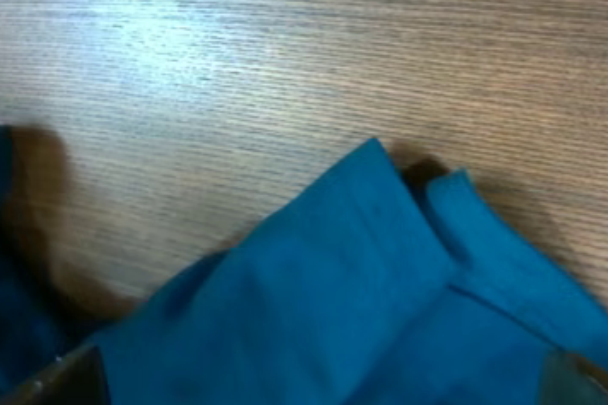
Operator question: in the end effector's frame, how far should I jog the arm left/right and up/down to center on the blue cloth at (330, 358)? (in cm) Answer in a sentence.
To line the gripper up with the blue cloth at (330, 358) in its own frame, it should move 0.2 centimetres left and 6.8 centimetres down.
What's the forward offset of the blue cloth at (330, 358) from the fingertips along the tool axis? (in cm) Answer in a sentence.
The axial distance from the jaws to the blue cloth at (330, 358) is 7.7 centimetres.
